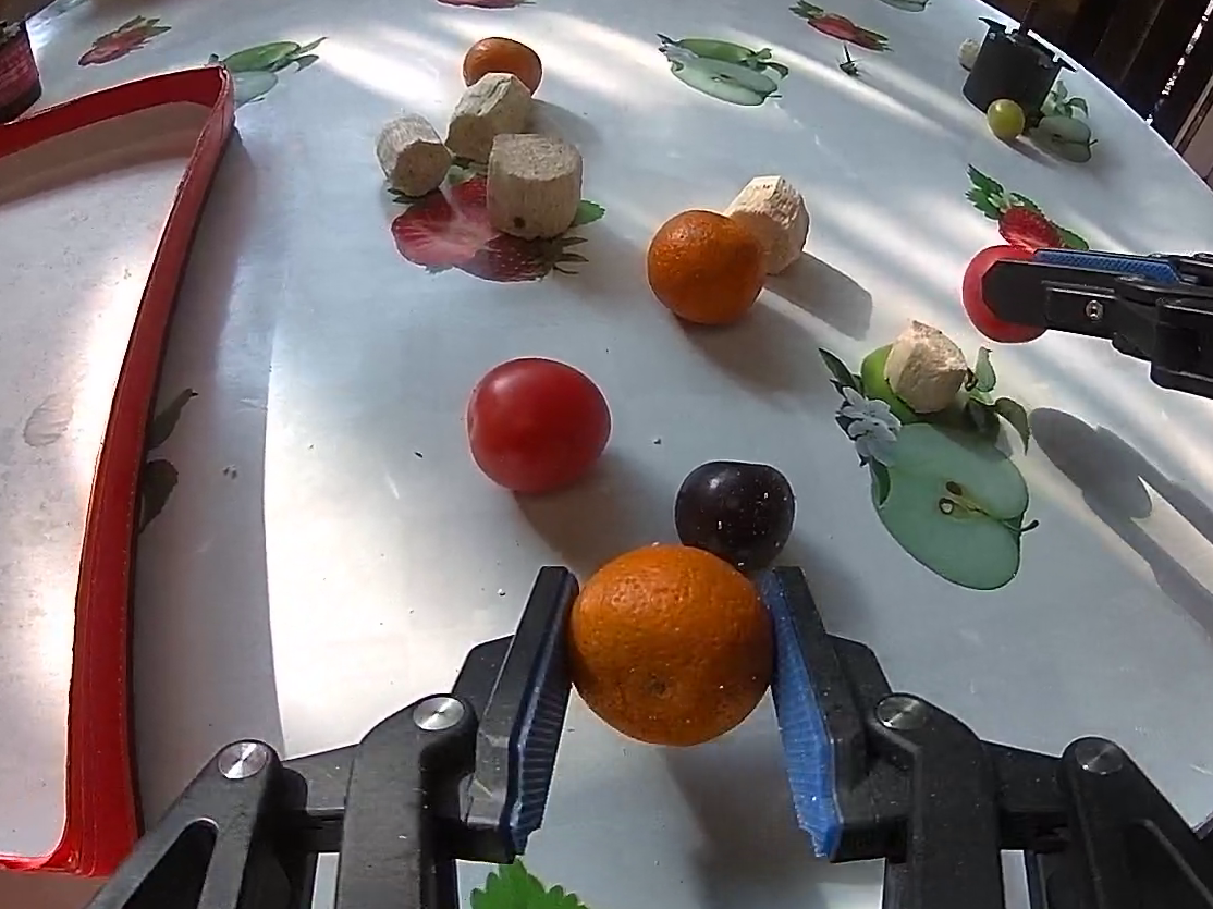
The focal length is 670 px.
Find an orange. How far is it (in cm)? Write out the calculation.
Pixel: (668, 629)
Edges: (568, 645), (772, 645)
Size in pixels = 772 - 568 = 204 px
Physical size ≈ 3.3 cm
Distance from the camera = focal length * physical size / size in pixels = 670 * 3.3 / 204 = 10.8 cm
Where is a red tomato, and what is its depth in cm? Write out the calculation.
Pixel: (535, 418)
Edges: (466, 425), (610, 425)
Size in pixels = 610 - 466 = 144 px
Physical size ≈ 3.3 cm
Distance from the camera = focal length * physical size / size in pixels = 670 * 3.3 / 144 = 15.4 cm
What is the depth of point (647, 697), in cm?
9.8
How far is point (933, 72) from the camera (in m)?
0.427
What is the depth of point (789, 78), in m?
0.349
